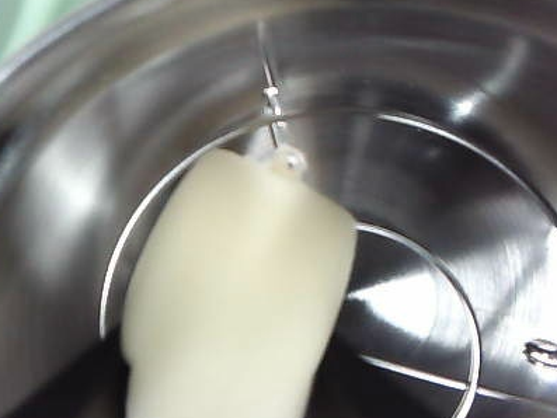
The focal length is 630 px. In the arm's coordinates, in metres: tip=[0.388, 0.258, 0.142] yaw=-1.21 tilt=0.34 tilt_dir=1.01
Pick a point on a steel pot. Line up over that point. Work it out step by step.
Steel pot: at (23, 136)
Spot straight below the gripper: (221, 342)
Gap right in the picture ≈ -0.027 m
Gap up in the picture ≈ 0.040 m
Picture right, in the arm's axes = (cos(yaw), sin(yaw)) = (cos(-1.21), sin(-1.21)) = (0.353, -0.936)
Picture up, in the arm's axes = (-sin(yaw), cos(yaw)) = (0.936, 0.353)
Move = gap right × picture right + gap up × picture up = -0.027 × (0.353, -0.936) + 0.040 × (0.936, 0.353) = (0.028, 0.039) m
New position = tip + move = (0.388, 0.258) + (0.028, 0.039) = (0.416, 0.297) m
Distance to move = √(0.028² + 0.039²) = 0.048 m
Lined up before the move (within 0.02 m)? 0.048 ≥ 0.02, so no
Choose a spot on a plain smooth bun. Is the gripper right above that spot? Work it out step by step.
Plain smooth bun: at (235, 319)
Spot straight below the gripper: (221, 342)
Gap right in the picture ≈ 0.008 m
Gap up in the picture ≈ 0.014 m
Picture right, in the arm's axes = (cos(yaw), sin(yaw)) = (cos(-1.21), sin(-1.21)) = (0.353, -0.936)
Picture up, in the arm's axes = (-sin(yaw), cos(yaw)) = (0.936, 0.353)
Move = gap right × picture right + gap up × picture up = 0.008 × (0.353, -0.936) + 0.014 × (0.936, 0.353) = (0.016, -0.003) m
New position = tip + move = (0.388, 0.258) + (0.016, -0.003) = (0.404, 0.255) m
Distance to move = √(0.016² + (-0.003)²) = 0.016 m
Lined up (within 0.02 m)? 0.016 < 0.02, so yes
